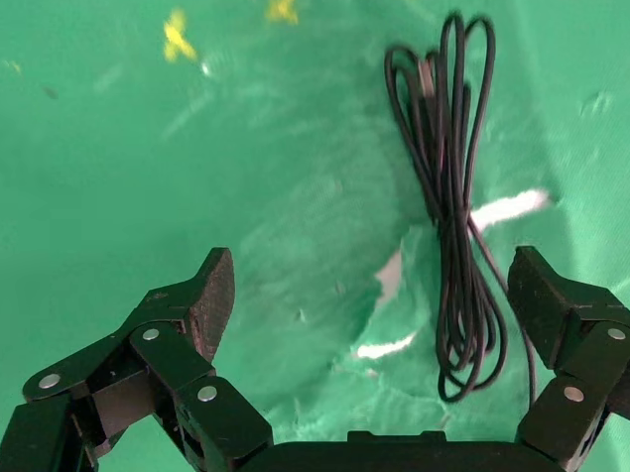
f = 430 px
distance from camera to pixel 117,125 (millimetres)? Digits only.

176

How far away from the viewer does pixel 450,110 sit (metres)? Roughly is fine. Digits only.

0.17

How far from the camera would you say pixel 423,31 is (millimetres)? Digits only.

175

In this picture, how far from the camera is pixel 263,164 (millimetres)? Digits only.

179

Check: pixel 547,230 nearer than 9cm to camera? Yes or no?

no

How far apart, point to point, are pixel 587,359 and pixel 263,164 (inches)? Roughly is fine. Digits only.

5

